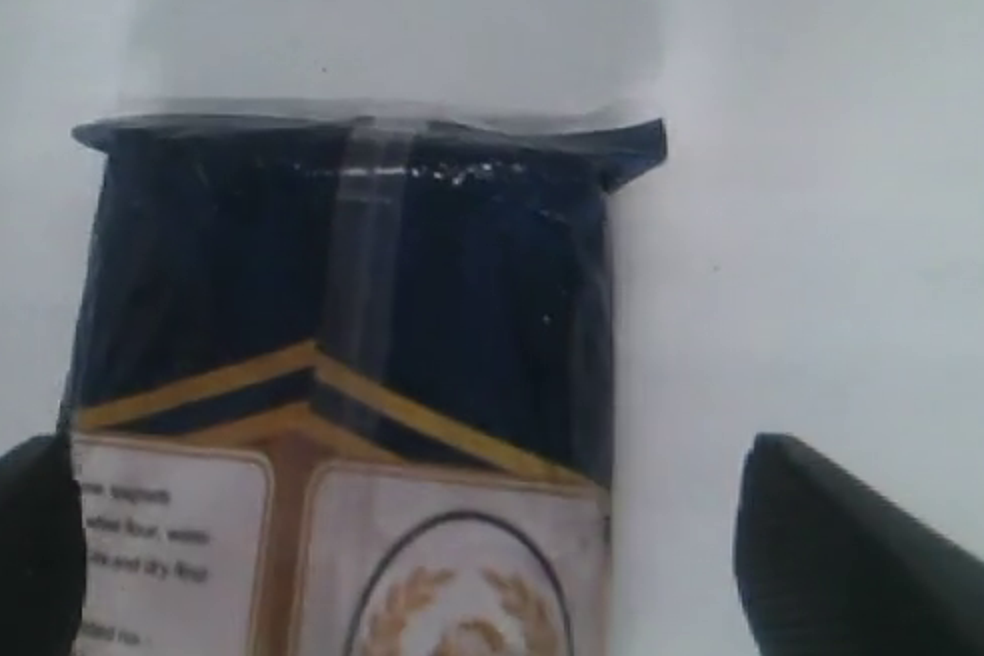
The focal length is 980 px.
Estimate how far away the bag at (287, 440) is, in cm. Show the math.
Physical size ≈ 8.1 cm
Opposite edges: (67, 424), (610, 464)
Apparent size = √((610 − 67)² + (464 − 424)²) = 544 px
Depth = focal length × physical size ÷ apparent size = 980 × 8.1 ÷ 544 = 14.6 cm
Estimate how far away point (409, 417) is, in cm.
14.0
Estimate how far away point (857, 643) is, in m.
0.09
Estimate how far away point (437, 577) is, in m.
0.14
